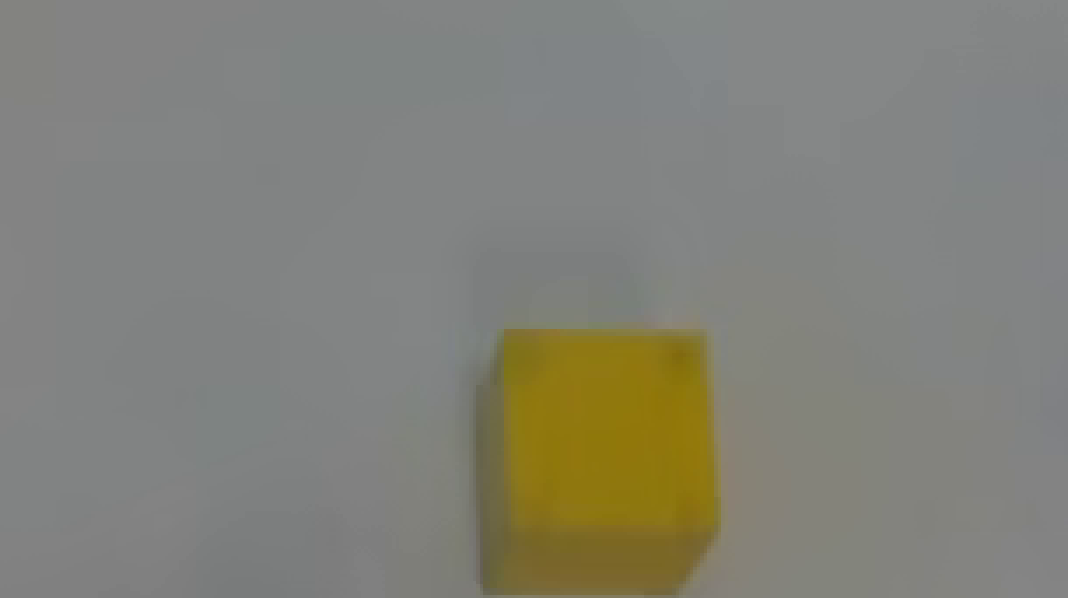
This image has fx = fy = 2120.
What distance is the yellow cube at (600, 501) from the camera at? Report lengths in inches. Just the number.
15.3
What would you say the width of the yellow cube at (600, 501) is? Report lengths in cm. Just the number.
4.4
